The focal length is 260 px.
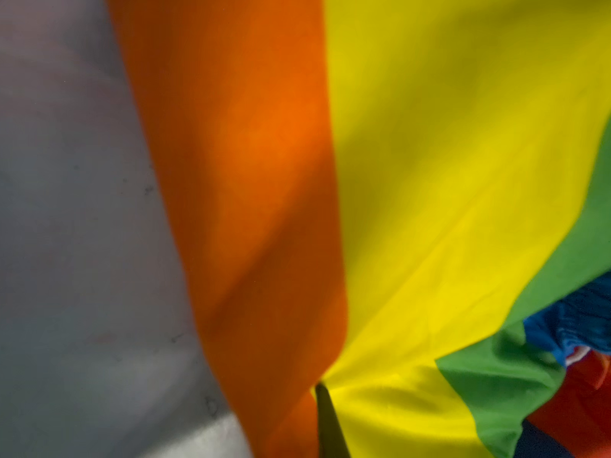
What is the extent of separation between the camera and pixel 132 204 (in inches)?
2.80

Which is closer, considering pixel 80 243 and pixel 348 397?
pixel 80 243

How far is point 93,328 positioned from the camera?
2.74 inches

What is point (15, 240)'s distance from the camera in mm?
62

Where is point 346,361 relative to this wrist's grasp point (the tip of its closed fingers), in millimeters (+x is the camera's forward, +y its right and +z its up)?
(9, 16, 7)

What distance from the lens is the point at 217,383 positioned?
8.5cm

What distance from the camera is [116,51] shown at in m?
0.067

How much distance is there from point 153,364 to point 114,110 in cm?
6.7

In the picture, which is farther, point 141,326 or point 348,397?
point 348,397

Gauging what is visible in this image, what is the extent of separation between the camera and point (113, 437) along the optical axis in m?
0.073

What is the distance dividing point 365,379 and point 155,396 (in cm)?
7.8

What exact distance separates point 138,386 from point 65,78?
0.257ft

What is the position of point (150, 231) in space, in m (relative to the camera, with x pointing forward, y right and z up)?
(0.073, -0.044, -0.001)

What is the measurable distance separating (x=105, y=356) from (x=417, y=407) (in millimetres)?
123

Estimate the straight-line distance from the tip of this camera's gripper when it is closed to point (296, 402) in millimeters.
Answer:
5

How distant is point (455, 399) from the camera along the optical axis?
0.114 m

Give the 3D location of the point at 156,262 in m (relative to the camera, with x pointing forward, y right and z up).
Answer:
(0.075, -0.043, -0.009)

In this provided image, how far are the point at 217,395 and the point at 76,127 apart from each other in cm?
8.3

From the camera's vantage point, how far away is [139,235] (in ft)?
0.237

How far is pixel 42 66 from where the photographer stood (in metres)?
0.062

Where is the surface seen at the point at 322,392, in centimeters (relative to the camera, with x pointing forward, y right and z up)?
(8.4, 0.6, -5.3)

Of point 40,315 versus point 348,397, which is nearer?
point 40,315

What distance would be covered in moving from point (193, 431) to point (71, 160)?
0.275 ft
